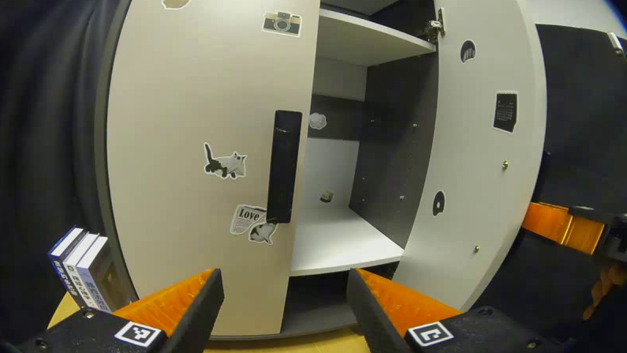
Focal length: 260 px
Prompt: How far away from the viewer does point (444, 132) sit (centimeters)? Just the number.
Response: 36.4

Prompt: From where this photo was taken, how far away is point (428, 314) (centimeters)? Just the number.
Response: 8.9

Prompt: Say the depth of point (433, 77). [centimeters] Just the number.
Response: 37.6

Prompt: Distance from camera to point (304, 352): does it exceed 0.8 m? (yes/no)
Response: no

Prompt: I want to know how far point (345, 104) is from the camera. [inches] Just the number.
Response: 23.9

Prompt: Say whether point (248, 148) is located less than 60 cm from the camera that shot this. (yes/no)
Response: yes

